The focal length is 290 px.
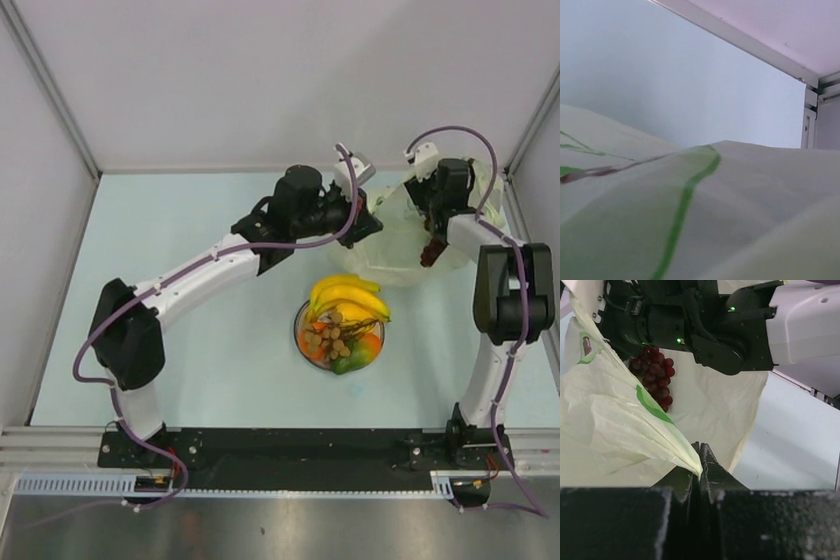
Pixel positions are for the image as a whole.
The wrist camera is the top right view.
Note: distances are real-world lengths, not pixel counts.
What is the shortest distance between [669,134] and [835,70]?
272mm

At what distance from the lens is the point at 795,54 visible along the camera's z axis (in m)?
0.39

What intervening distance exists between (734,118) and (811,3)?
0.473ft

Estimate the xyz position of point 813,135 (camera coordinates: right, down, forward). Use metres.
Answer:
(0.160, -0.007, 0.422)

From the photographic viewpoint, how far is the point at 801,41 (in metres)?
0.36

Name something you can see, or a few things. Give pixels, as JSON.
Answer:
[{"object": "crinkled pale plastic bag", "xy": [663, 242]}]

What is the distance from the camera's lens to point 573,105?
0.23 metres

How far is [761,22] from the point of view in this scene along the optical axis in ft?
1.11

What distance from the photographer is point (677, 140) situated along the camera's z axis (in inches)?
11.18

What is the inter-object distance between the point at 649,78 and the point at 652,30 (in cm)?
5.2

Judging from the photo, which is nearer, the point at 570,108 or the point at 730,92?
the point at 570,108

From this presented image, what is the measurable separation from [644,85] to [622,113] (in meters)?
0.04

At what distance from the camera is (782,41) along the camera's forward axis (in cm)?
36.6

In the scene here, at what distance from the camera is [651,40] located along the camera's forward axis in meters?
0.28

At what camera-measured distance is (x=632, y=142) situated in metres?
0.24

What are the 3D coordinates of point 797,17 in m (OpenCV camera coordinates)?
(0.108, -0.137, 0.322)

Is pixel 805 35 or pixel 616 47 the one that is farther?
pixel 805 35
